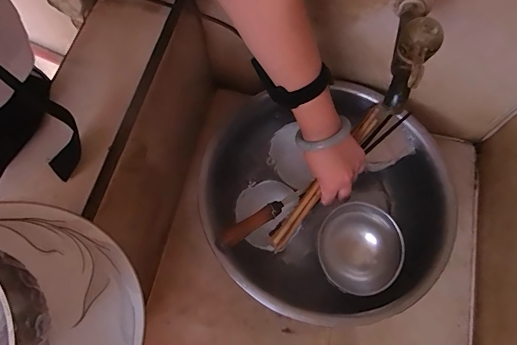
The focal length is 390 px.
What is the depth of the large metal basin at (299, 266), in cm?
60.0
